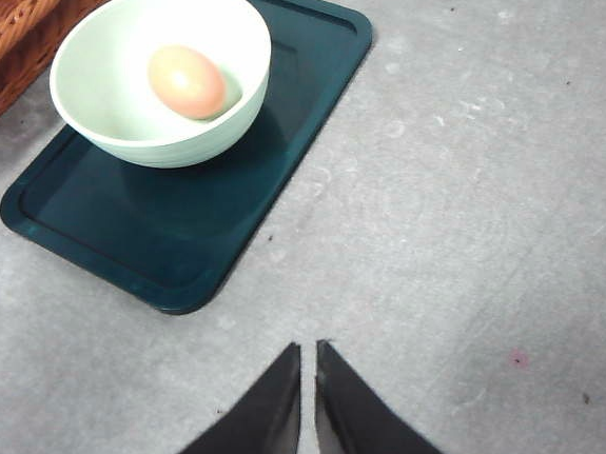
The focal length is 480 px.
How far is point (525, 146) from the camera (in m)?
0.319
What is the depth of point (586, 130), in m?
0.322
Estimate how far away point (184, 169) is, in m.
0.323
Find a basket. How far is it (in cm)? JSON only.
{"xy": [16, 31], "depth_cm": 30.6}
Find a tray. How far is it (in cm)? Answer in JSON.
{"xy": [163, 233], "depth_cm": 30.1}
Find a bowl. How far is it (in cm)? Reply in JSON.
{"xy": [102, 94], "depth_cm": 31.3}
